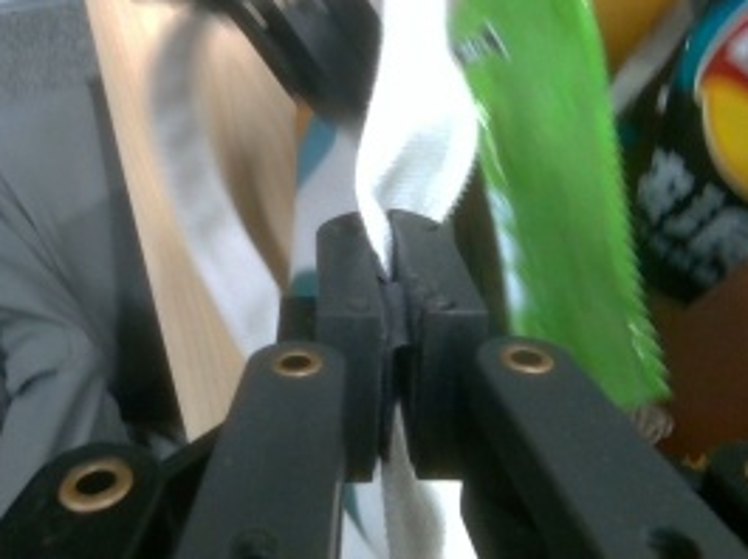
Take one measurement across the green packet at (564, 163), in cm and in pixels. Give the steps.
Actual size ≈ 2.8 cm
Opposite edges: (484, 179), (620, 153)
Size in the image = √((620 − 484)² + (179 − 153)²) = 138 px
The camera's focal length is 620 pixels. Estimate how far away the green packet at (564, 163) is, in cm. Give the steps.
Depth = focal length × actual size / size in the image = 620 × 2.8 / 138 = 12.6 cm
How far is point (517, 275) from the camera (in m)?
0.132
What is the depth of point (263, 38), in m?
0.143
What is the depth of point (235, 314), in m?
0.182
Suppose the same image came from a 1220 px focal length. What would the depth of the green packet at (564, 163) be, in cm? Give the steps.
Depth = focal length × actual size / size in the image = 1220 × 2.8 / 138 = 24.8 cm
